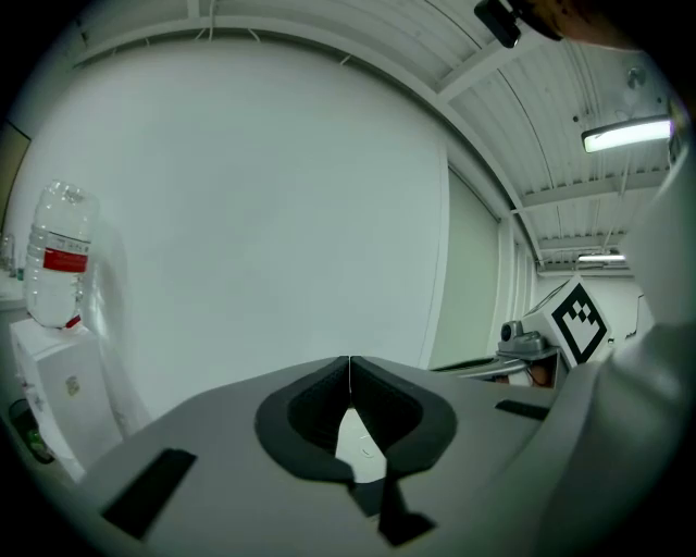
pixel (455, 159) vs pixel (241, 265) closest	pixel (241, 265)
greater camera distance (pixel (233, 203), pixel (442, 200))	pixel (442, 200)
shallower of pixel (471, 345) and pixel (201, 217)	pixel (201, 217)
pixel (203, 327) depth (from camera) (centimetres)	45.5
